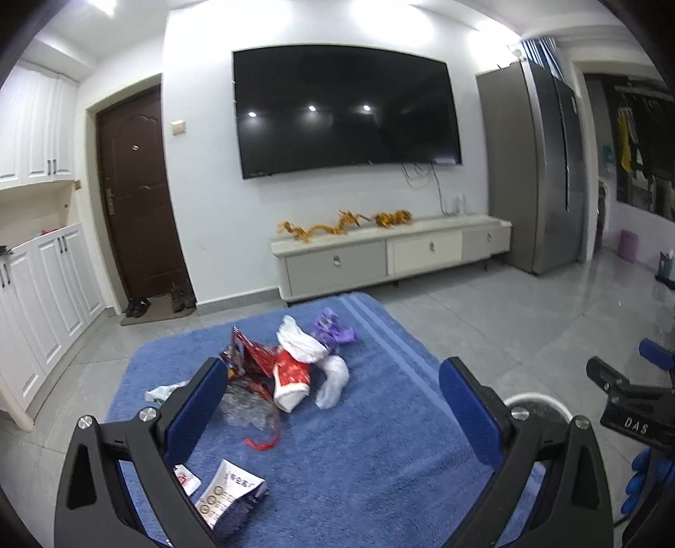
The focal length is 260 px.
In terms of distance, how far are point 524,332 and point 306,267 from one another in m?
1.23

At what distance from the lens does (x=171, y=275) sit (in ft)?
6.64

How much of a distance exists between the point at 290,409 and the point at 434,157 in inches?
71.69

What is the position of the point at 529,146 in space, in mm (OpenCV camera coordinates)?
(1443, -1013, 1296)

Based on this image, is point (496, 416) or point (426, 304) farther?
point (426, 304)

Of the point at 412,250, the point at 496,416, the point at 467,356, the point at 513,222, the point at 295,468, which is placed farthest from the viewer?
the point at 513,222

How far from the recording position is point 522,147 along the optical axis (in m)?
1.36

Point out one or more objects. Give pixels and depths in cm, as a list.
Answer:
- blue towel (371, 455): 24.8 cm
- purple wrapper (331, 331): 45.7 cm
- white printed packet (230, 491): 18.2 cm

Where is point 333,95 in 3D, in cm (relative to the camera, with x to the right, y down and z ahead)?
(0.0, -114.2, 126.5)

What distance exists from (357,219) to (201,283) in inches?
43.49

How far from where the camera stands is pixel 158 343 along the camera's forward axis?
49.6cm

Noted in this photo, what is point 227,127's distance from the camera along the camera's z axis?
125.3cm

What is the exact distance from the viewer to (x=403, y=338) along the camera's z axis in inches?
17.69

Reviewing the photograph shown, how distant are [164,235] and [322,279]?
154.5 centimetres

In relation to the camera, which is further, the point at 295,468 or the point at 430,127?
the point at 430,127

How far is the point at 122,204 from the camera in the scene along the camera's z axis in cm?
167.2

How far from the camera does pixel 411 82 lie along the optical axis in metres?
1.32

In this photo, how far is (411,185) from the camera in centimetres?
168.9
